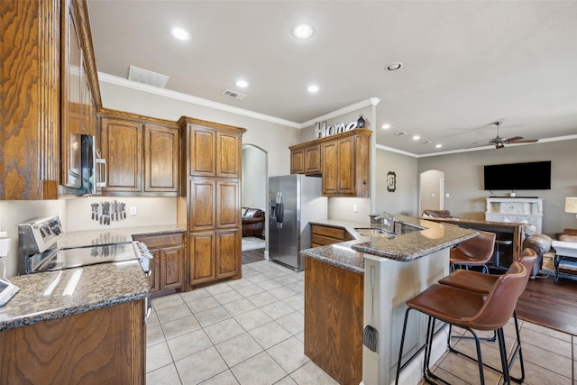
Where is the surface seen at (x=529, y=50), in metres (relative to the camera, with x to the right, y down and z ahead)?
(2.58, -1.53, 2.59)

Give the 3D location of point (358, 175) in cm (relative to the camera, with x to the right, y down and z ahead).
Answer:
(112, -27, 387)

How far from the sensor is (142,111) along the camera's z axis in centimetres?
350

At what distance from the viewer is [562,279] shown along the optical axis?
387 cm

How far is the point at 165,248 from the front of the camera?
10.3ft

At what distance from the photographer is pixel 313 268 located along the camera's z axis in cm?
188

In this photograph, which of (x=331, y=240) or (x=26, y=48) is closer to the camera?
(x=26, y=48)

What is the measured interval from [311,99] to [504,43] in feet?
7.76

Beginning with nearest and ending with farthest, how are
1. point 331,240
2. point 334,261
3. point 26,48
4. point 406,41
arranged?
point 26,48
point 334,261
point 406,41
point 331,240

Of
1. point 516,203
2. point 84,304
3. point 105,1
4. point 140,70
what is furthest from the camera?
point 516,203

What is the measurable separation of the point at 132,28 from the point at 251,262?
12.8 ft

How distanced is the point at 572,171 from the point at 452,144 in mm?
2866

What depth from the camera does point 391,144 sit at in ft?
25.4

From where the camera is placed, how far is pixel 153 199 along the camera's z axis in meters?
3.54

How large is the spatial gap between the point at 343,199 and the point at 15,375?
4.20m

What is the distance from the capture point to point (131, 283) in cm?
119

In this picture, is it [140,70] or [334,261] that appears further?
[140,70]

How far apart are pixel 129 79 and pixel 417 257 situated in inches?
157

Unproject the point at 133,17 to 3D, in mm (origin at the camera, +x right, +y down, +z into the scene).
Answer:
(-1389, -1571, 2174)

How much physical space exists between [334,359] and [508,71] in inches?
154

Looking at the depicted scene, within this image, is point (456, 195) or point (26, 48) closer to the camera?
point (26, 48)

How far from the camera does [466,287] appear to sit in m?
1.69

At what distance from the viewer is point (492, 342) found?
2232 mm
